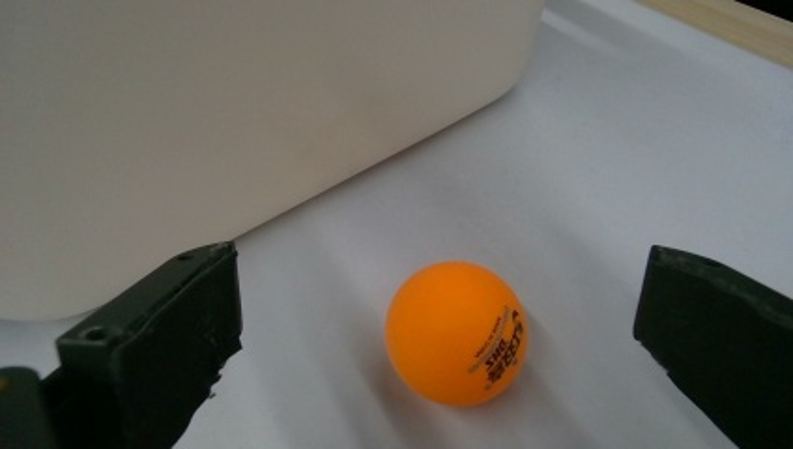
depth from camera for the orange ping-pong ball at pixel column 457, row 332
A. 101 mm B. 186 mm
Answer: A.
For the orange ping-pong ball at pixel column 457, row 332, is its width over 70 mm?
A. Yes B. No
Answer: B.
